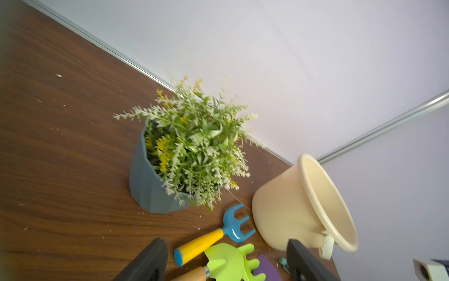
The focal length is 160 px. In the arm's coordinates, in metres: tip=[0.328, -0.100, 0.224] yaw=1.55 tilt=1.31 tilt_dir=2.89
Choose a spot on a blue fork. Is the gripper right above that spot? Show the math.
Blue fork: pixel (197, 246)
Spot straight below the gripper: (124, 279)
Gap right in the image ≈ 0.094 m
Gap up in the image ≈ 0.048 m
Image right, in the arm's axes = (cos(yaw), sin(yaw)) = (cos(1.55), sin(1.55)) = (0.021, 1.000)
Image up, in the arm's axes = (-sin(yaw), cos(yaw)) = (-1.000, 0.021)
Move = gap right · image right + gap up · image up = 0.094 · (0.021, 1.000) + 0.048 · (-1.000, 0.021) = (-0.046, 0.095) m
Goal = tip + move = (0.328, -0.100) + (-0.046, 0.095) = (0.282, -0.005) m
Distance to move = √((-0.046)² + 0.095²) = 0.106 m
Lined up (within 0.02 m)? 0.106 ≥ 0.02, so no
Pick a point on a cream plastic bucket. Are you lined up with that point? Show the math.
Cream plastic bucket: pixel (300, 209)
Spot straight below the gripper: (124, 279)
Gap right in the image ≈ 0.260 m
Gap up in the image ≈ 0.115 m
Image right, in the arm's axes = (cos(yaw), sin(yaw)) = (cos(1.55), sin(1.55)) = (0.021, 1.000)
Image up, in the arm's axes = (-sin(yaw), cos(yaw)) = (-1.000, 0.021)
Move = gap right · image right + gap up · image up = 0.260 · (0.021, 1.000) + 0.115 · (-1.000, 0.021) = (-0.110, 0.262) m
Goal = tip + move = (0.328, -0.100) + (-0.110, 0.262) = (0.218, 0.162) m
Distance to move = √((-0.110)² + 0.262²) = 0.284 m
Lined up (within 0.02 m)? 0.284 ≥ 0.02, so no
